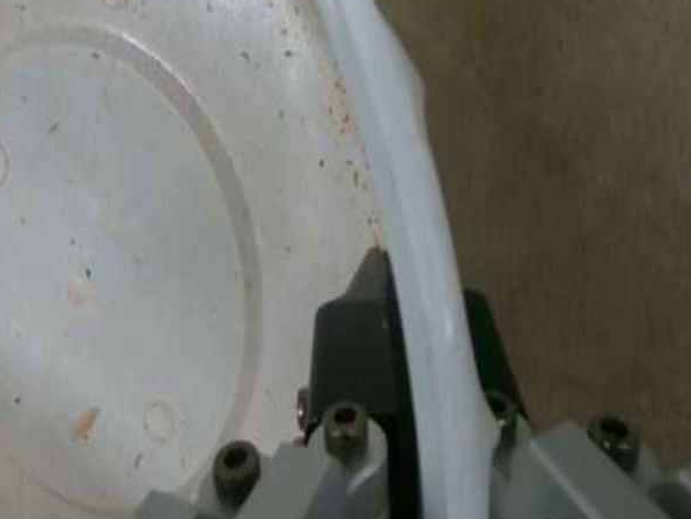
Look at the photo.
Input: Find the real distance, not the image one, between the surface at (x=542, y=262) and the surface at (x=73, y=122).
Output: ~603 mm
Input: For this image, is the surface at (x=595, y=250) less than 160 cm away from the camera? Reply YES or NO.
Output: YES
